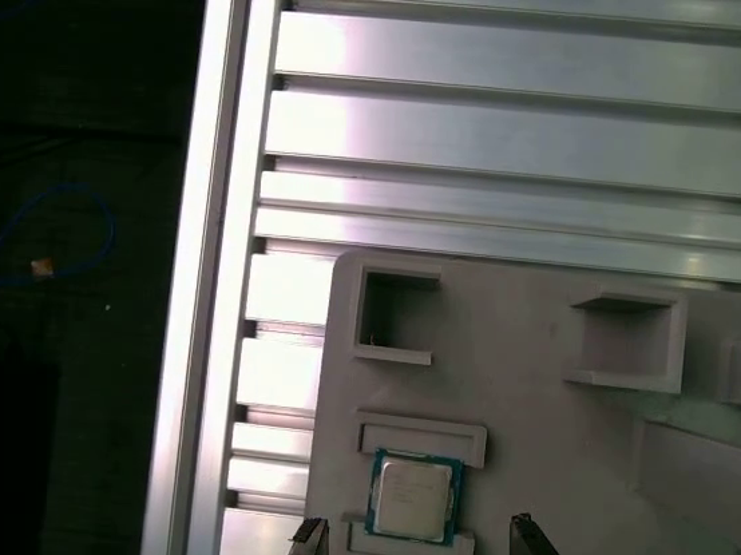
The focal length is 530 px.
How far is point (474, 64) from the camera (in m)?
0.250
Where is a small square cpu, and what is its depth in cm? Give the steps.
Location: (413, 498)
Endpoints: (371, 490), (458, 503)
Apparent span = √((458 − 371)² + (503 − 490)²) = 88 px
Physical span ≈ 3.7 cm
Depth = focal length × physical span ÷ apparent span = 530 × 3.7 ÷ 88 = 22.3 cm
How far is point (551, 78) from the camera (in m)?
0.248
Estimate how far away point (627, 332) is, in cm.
23.2
